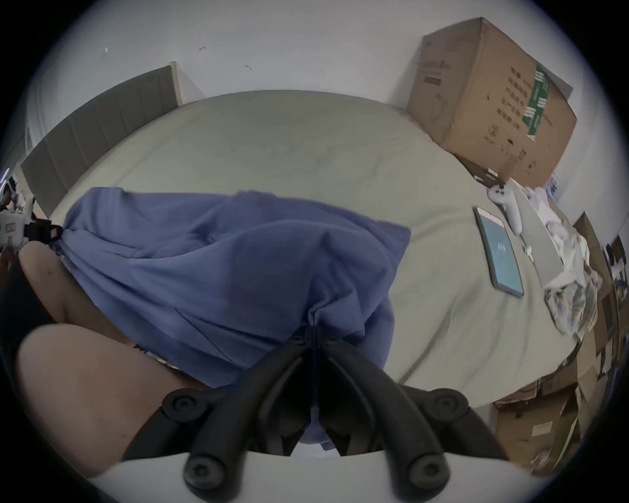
<question>For this image, determine the depth of the point at [268, 321]. (in centimeters) Tell me briefly.</question>
<answer>13 cm.</answer>
<question>For this image, determine the depth of the point at [162, 251]. (in centimeters) Tell me briefly.</question>
<answer>15 cm.</answer>
<question>For this image, determine the depth of the point at [466, 259]. (in centimeters) Tell me briefly.</question>
<answer>18 cm.</answer>
<question>For this image, determine the depth of the point at [194, 125]. (in centimeters) Tell me briefly.</question>
<answer>41 cm.</answer>
<question>For this image, determine the depth of the point at [162, 214]. (in centimeters) Tell me briefly.</question>
<answer>18 cm.</answer>
<question>For this image, determine the depth of the point at [300, 345]. (in centimeters) Tell me briefly.</question>
<answer>9 cm.</answer>
